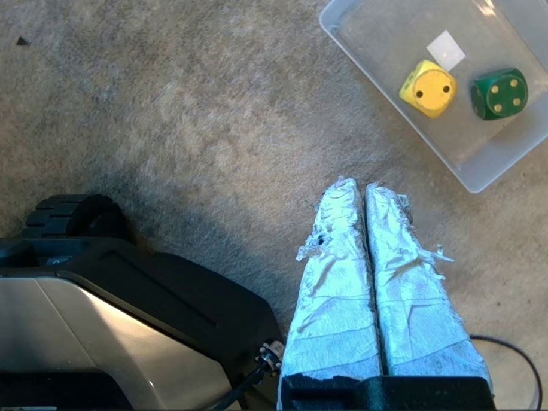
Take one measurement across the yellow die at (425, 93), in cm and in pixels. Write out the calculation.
Real size ~ 5.0 cm
Edges: (415, 108), (444, 69)
Size in the image = sqrt((444 - 415)**2 + (108 - 69)**2) = 49 px
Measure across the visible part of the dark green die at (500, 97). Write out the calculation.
Real size ~ 5.3 cm
Edges: (494, 71), (506, 117)
Size in the image = sqrt((506 - 494)**2 + (117 - 71)**2) = 48 px
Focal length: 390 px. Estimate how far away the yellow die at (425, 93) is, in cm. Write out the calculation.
Distance = focal length * real size / size in the image = 390 * 5.0 / 49 = 39.8 cm
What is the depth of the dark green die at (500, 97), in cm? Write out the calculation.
Distance = focal length * real size / size in the image = 390 * 5.3 / 48 = 43.1 cm
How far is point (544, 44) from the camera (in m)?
0.430
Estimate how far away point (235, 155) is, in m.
0.513
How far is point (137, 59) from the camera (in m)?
0.472
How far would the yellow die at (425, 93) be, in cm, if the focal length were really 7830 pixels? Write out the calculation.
Distance = focal length * real size / size in the image = 7830 * 5.0 / 49 = 799.0 cm
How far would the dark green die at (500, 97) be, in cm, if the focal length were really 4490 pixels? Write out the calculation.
Distance = focal length * real size / size in the image = 4490 * 5.3 / 48 = 495.8 cm
